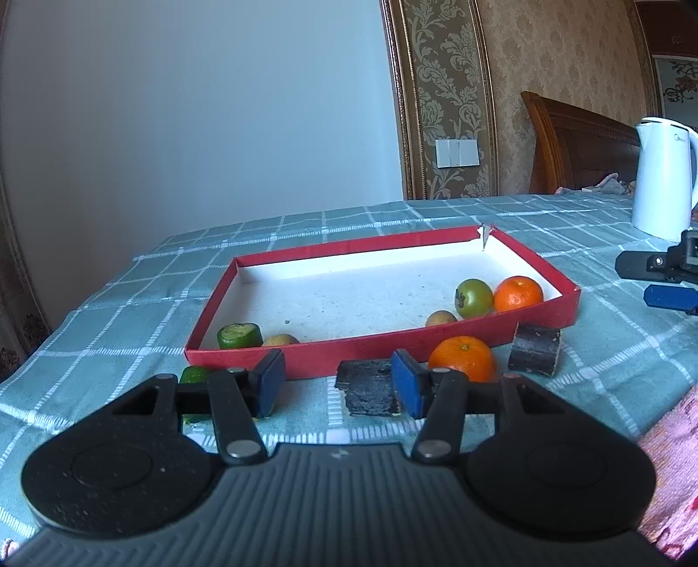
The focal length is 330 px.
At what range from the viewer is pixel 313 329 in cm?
27.2

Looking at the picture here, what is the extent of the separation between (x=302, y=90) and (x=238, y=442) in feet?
3.001

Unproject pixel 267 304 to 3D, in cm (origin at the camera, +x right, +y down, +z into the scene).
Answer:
(-7.3, 2.8, 32.1)

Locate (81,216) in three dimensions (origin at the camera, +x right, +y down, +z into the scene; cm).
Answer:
(-74.1, -17.4, 70.2)

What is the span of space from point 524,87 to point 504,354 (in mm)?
1302

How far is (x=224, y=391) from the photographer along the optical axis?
8.3cm

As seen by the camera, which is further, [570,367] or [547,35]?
[547,35]

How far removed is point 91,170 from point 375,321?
0.892 metres

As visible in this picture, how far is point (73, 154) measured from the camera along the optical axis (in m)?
0.635

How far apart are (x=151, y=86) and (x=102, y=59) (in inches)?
8.12

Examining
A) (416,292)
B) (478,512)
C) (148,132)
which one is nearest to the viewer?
(478,512)

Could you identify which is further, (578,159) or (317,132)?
(578,159)

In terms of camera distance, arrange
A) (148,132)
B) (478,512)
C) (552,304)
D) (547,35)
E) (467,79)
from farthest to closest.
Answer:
1. (547,35)
2. (467,79)
3. (148,132)
4. (552,304)
5. (478,512)

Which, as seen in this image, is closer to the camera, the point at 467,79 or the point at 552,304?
the point at 552,304

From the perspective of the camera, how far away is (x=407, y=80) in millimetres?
794

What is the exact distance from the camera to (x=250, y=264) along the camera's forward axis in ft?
1.216

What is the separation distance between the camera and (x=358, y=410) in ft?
0.554

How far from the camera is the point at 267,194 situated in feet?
2.846

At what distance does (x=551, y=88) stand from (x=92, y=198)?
1.797 metres

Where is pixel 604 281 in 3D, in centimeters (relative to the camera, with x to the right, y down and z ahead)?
(30.2, 0.6, 28.1)

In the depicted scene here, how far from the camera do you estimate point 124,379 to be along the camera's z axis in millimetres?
223

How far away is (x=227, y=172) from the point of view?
0.815 meters

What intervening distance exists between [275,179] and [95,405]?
766 mm
